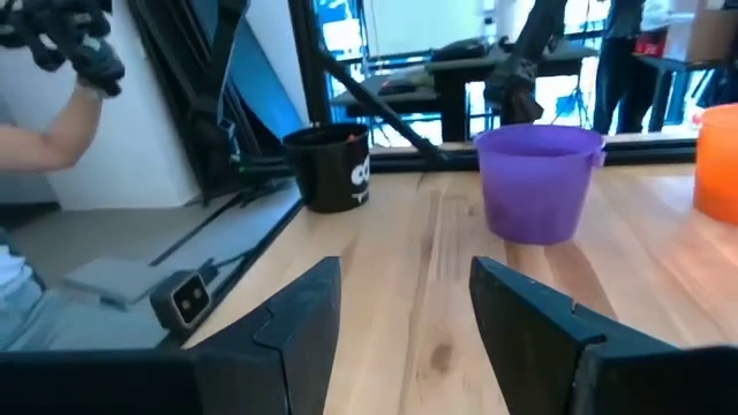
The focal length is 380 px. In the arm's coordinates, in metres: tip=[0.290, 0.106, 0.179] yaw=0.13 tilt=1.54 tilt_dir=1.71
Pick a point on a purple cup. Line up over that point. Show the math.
Purple cup: pixel (540, 179)
Going straight down, the gripper lands: below the image
Gap right in the image ~ 0.155 m
Gap up in the image ~ 0.293 m
Image right, in the arm's axes = (cos(yaw), sin(yaw)) = (cos(0.13), sin(0.13)) = (0.992, 0.130)
Image up, in the arm's axes = (-sin(yaw), cos(yaw)) = (-0.130, 0.992)
Move = gap right * image right + gap up * image up = 0.155 * (0.992, 0.130) + 0.293 * (-0.130, 0.992) = (0.116, 0.311) m
Target = tip + move = (0.290, 0.106) + (0.116, 0.311) = (0.406, 0.417) m
Distance to move = sqrt(0.116**2 + 0.311**2) = 0.332 m
Lined up before moving (within 0.02 m)? 0.332 >= 0.02, so no
